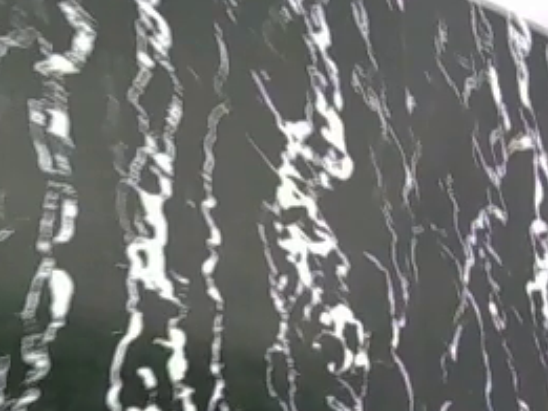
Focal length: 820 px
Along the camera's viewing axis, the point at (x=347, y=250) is 53.5 cm out.
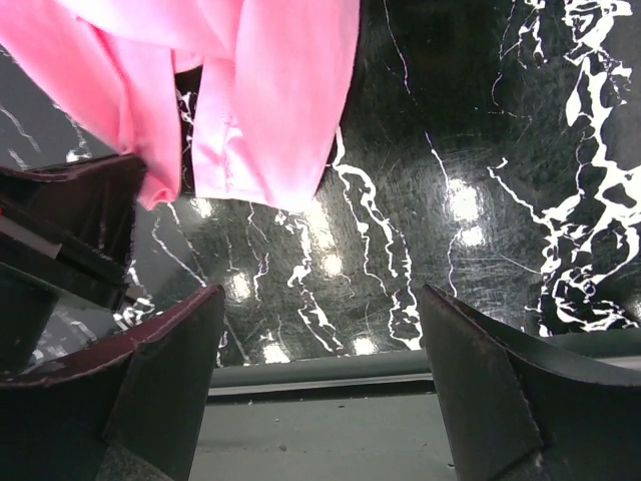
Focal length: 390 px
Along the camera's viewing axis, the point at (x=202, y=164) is 23.3 cm out.
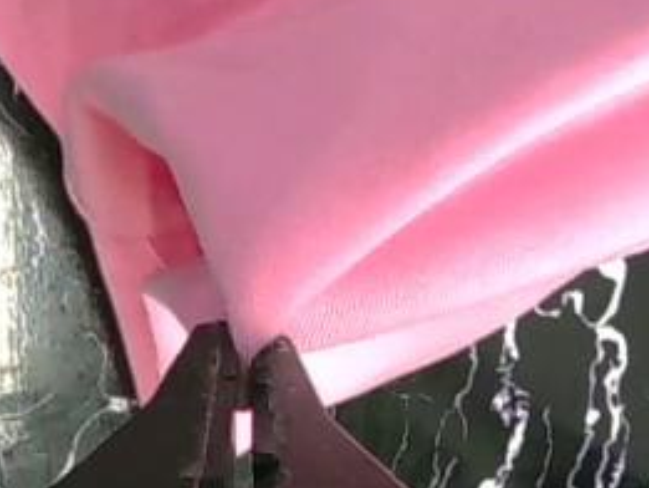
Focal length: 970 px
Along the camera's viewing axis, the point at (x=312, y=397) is 11.1 cm out.
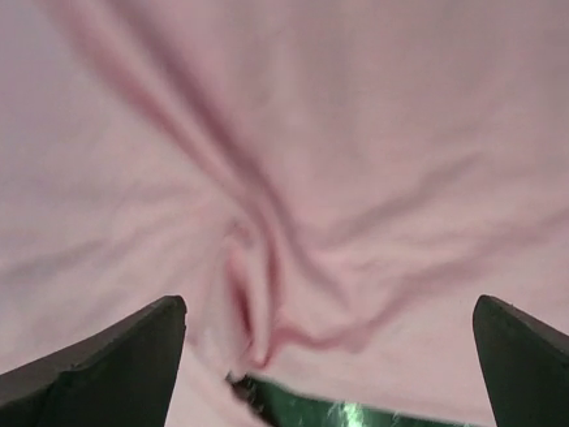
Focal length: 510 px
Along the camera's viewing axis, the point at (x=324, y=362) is 31.1 cm out.
